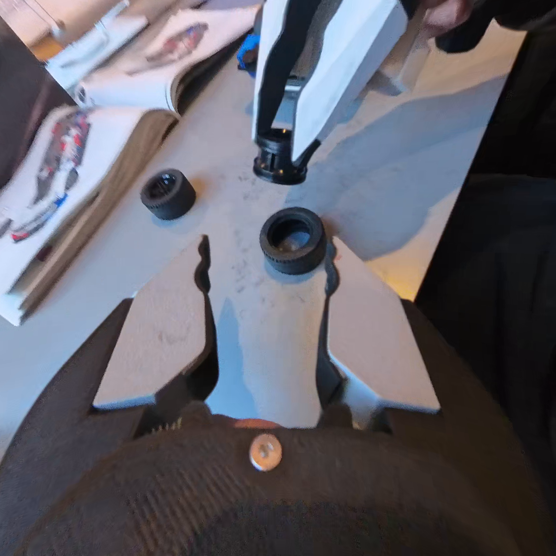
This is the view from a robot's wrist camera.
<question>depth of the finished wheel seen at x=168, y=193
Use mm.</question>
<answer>228 millimetres</answer>
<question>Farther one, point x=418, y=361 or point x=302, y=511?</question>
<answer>point x=418, y=361</answer>
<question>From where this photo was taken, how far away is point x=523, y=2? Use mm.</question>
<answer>146 millimetres</answer>
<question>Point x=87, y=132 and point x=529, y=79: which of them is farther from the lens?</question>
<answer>point x=529, y=79</answer>
